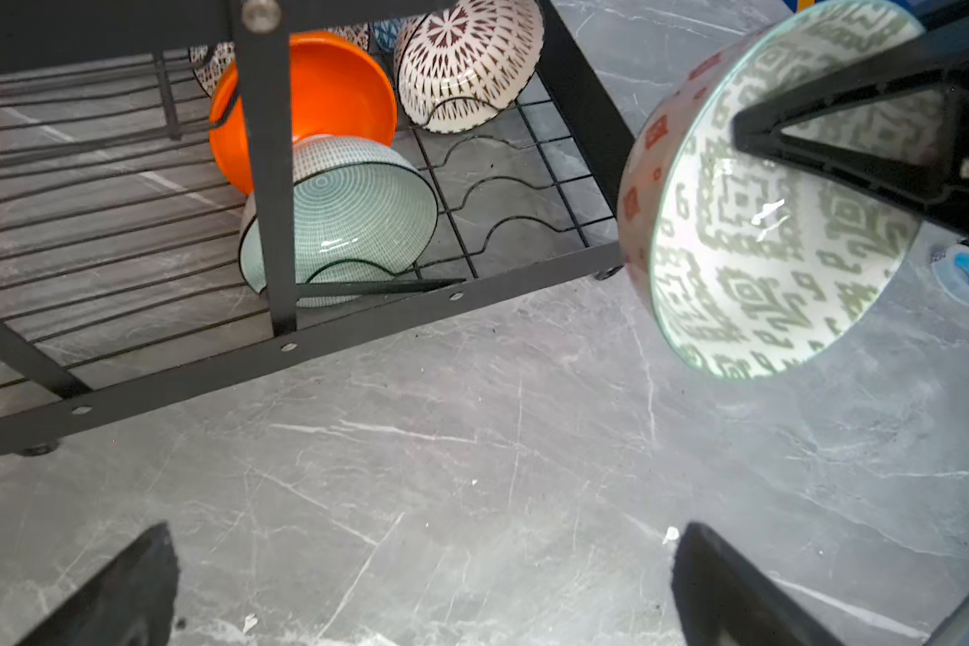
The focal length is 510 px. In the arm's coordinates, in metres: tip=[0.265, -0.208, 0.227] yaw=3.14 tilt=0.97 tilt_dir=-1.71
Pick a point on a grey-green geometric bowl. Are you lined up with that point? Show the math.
Grey-green geometric bowl: at (746, 280)
Spot straight below the gripper: (348, 556)
Offset right in the picture: about 0.144 m
Offset up in the picture: about 0.091 m
Picture right, in the arm's axes = (cos(yaw), sin(yaw)) = (cos(3.14), sin(3.14)) = (-1.000, 0.002)
Picture up, in the arm's axes = (-sin(yaw), cos(yaw)) = (-0.002, -1.000)
Move = offset right * picture right + offset up * picture up = 0.144 * (-1.000, 0.002) + 0.091 * (-0.002, -1.000) = (-0.144, -0.091) m
Goal = tip + move = (0.265, -0.208) + (-0.144, -0.091) = (0.121, -0.299) m
Distance to move = sqrt((-0.144)^2 + (-0.091)^2) = 0.170 m
Lined up (within 0.02 m)? 0.170 >= 0.02, so no
